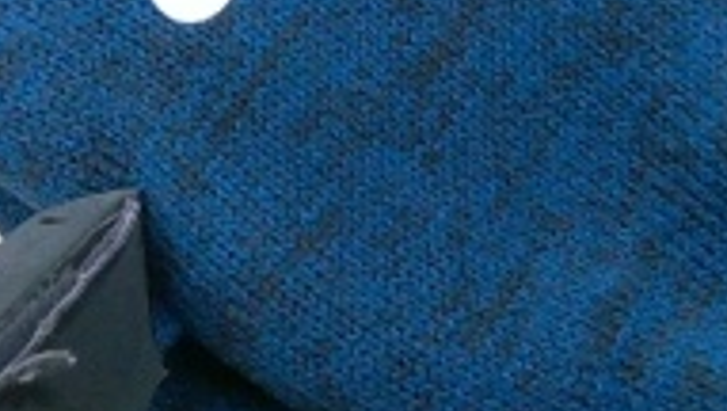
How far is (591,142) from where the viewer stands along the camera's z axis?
0.094m

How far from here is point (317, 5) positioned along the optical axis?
0.097 m

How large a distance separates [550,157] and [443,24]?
0.066 ft

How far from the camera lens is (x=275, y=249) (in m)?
0.093

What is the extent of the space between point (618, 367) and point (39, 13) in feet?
0.254

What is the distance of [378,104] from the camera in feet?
0.314

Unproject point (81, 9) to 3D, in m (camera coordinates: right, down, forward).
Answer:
(-0.033, -0.023, 0.099)

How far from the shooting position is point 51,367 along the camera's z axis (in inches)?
2.89

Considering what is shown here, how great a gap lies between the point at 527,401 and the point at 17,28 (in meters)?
0.072

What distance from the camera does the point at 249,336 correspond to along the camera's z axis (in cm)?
9.2

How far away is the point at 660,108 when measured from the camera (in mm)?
93

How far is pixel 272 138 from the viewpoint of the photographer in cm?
9.5

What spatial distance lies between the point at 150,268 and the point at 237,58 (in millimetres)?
26

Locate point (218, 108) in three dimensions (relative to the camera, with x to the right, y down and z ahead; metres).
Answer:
(-0.016, -0.011, 0.096)

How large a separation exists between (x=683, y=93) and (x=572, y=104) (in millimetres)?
13

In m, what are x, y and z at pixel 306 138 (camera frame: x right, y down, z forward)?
(-0.006, -0.008, 0.095)

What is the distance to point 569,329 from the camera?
0.295ft

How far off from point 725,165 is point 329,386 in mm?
50
